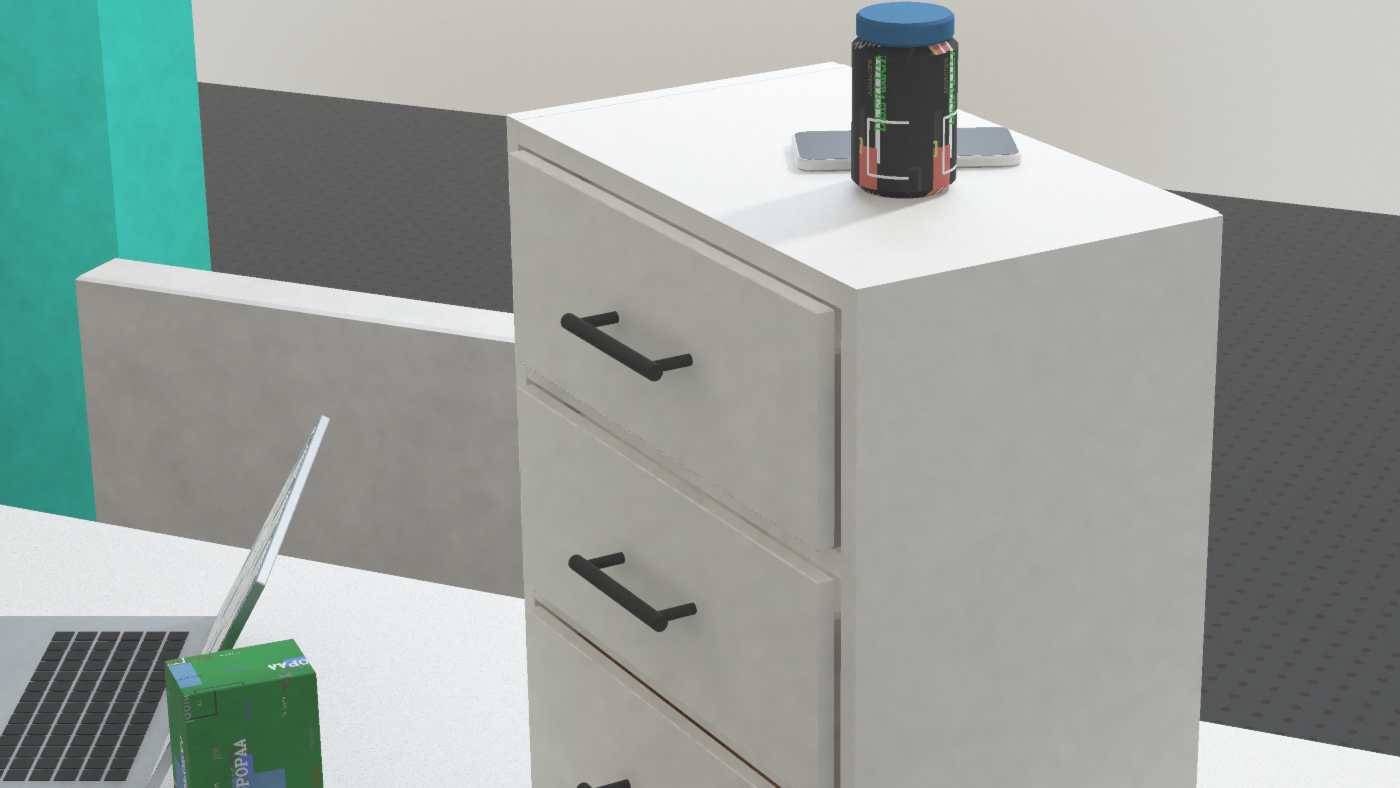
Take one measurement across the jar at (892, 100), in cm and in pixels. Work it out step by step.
True span ≈ 6.5 cm
Opposite edges: (851, 100), (957, 100)
Span in pixels = 957 - 851 = 106 px
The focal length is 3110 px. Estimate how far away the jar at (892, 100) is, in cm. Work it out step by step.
Distance = focal length * true span / span in pixels = 3110 * 6.5 / 106 = 190.7 cm
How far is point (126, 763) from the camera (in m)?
2.348
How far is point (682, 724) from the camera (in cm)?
205.2
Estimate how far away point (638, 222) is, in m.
1.962
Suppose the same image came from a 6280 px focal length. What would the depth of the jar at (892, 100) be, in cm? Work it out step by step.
Distance = focal length * true span / span in pixels = 6280 * 6.5 / 106 = 385.1 cm
